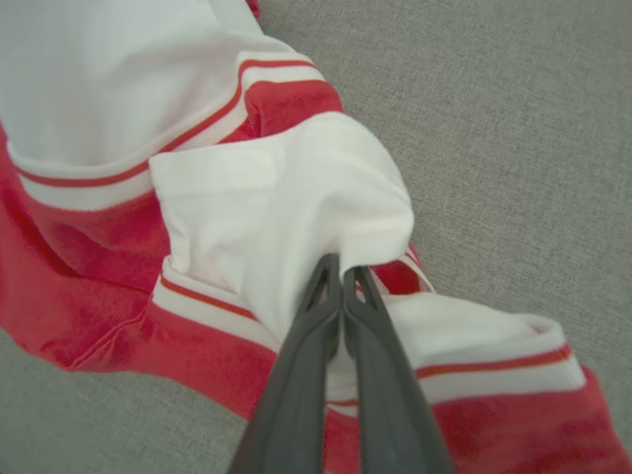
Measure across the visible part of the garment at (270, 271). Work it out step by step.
True size ≈ 15.4 cm
Opposite edges: (235, 412), (321, 75)
Apparent size = √((321 − 235)² + (412 − 75)²) = 348 px
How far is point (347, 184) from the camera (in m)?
0.10
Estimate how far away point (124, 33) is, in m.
0.12
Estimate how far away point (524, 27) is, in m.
0.19
